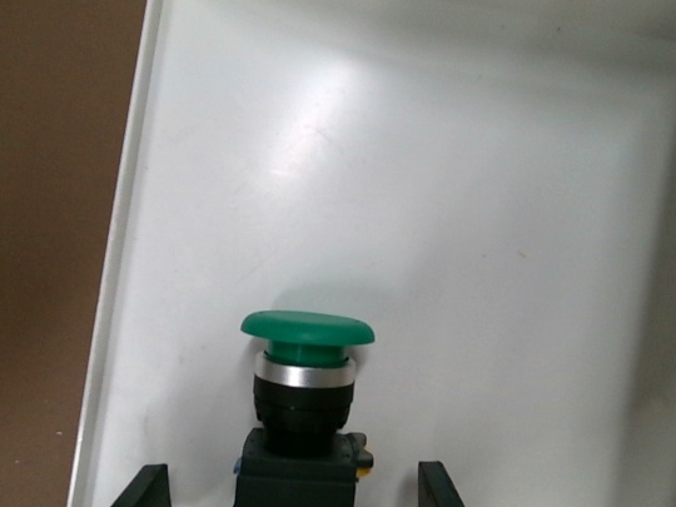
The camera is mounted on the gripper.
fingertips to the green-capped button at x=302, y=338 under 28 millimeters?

no

